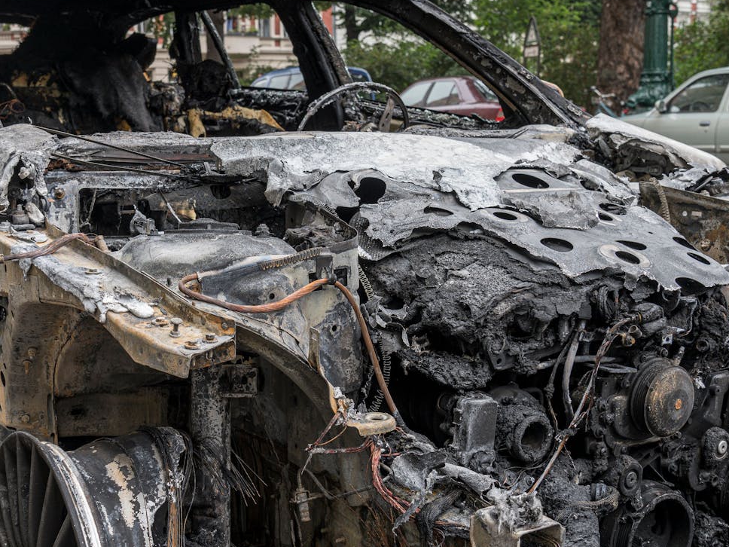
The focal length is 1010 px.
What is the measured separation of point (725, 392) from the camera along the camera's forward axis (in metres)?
2.91

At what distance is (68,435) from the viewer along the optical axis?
2.63 metres

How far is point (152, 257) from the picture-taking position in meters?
2.32

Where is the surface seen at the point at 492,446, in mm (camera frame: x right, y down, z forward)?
(307, 417, 2472)

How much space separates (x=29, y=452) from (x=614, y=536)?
1501 millimetres

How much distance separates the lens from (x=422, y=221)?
2.83 m

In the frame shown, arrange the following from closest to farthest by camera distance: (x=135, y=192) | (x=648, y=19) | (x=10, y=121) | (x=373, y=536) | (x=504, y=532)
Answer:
1. (x=504, y=532)
2. (x=373, y=536)
3. (x=135, y=192)
4. (x=10, y=121)
5. (x=648, y=19)

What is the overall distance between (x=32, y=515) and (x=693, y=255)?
1.95m

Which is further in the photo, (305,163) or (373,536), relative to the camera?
(305,163)

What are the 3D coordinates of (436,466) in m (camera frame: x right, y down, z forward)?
(0.15, 0.42, 2.20)

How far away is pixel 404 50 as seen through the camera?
24508 mm

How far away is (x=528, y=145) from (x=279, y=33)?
2.76 m

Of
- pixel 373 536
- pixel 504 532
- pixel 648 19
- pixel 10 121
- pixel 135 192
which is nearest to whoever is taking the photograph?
pixel 504 532

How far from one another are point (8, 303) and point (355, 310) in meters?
0.85

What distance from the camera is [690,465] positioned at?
9.38 feet

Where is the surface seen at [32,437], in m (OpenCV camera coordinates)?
(-0.77, 0.38, 2.30)

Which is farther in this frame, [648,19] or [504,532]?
[648,19]

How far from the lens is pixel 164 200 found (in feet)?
9.57

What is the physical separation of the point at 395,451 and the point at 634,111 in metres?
14.2

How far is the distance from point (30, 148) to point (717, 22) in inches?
741

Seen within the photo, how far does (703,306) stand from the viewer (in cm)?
286

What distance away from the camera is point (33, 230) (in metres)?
2.51

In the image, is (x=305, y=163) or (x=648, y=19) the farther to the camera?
(x=648, y=19)
